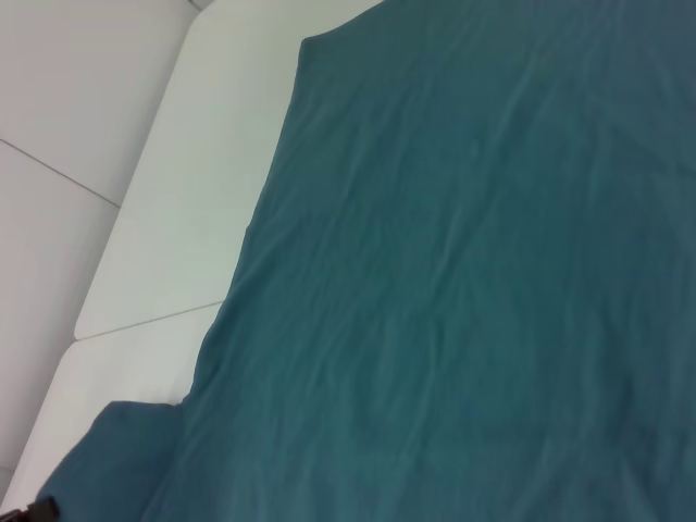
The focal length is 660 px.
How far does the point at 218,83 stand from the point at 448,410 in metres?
0.64

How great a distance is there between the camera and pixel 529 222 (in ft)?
1.35

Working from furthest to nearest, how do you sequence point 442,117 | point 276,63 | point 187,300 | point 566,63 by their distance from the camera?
point 276,63 → point 187,300 → point 442,117 → point 566,63

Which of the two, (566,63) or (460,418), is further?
(566,63)

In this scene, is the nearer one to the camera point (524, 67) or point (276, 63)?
point (524, 67)

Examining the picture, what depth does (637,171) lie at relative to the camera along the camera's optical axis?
0.37m

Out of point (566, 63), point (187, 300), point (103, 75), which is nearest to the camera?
point (566, 63)

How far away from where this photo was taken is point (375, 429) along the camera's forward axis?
0.42m

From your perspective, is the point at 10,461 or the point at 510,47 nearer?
the point at 510,47

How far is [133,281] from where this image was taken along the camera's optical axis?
786 millimetres

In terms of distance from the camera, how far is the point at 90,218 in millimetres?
909

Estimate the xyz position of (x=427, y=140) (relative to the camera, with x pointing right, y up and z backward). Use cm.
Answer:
(5.7, 9.6, -51.8)

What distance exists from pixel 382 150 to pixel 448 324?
7.69 inches

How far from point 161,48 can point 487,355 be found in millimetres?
830

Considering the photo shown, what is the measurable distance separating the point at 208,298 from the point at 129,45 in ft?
1.72

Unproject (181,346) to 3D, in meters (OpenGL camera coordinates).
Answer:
(-0.168, -0.080, -0.638)

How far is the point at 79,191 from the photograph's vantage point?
35.51 inches

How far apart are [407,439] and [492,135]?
0.722ft

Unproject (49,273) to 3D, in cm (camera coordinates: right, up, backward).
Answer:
(-39.6, -1.3, -86.1)

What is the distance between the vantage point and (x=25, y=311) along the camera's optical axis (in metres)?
0.84

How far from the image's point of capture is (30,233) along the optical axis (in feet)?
2.79

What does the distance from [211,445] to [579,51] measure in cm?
39.7

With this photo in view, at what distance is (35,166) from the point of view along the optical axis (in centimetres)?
86.4
